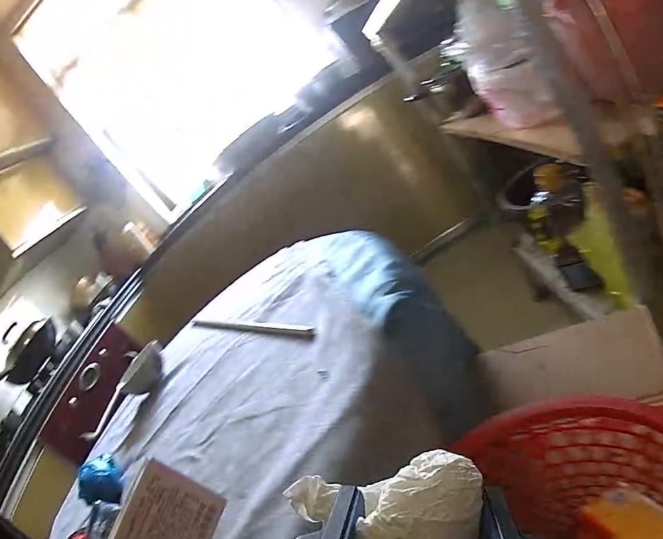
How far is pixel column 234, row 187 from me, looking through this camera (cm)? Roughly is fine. 166 cm.
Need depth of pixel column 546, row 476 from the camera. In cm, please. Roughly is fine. 26 cm.
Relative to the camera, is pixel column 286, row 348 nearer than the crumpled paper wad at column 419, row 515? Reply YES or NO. NO.
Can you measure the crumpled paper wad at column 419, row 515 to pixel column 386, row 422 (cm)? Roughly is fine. 19 cm.
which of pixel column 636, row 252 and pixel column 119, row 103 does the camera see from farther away Pixel column 119, row 103.
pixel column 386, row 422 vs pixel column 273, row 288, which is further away Pixel column 273, row 288.
